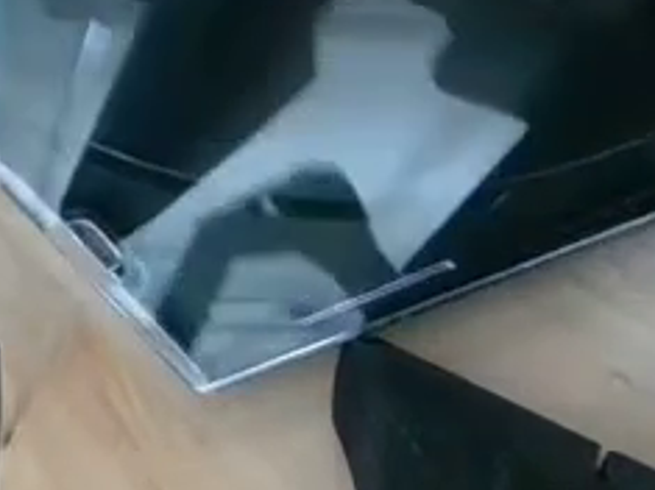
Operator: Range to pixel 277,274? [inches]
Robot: 4.3 in.
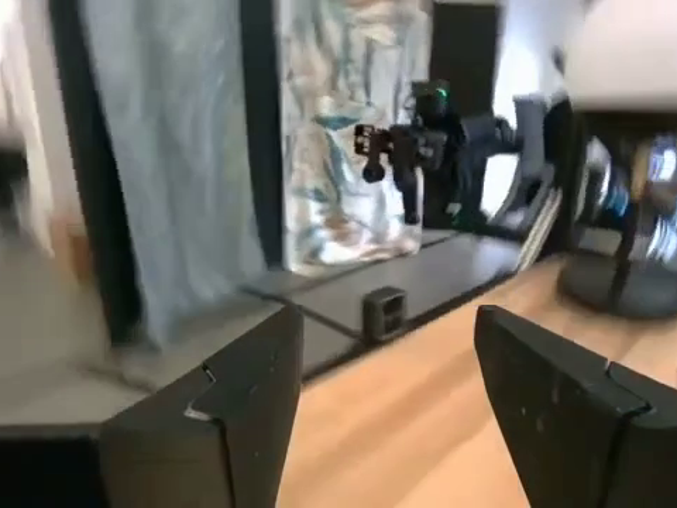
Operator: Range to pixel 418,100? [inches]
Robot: 33.7 in.
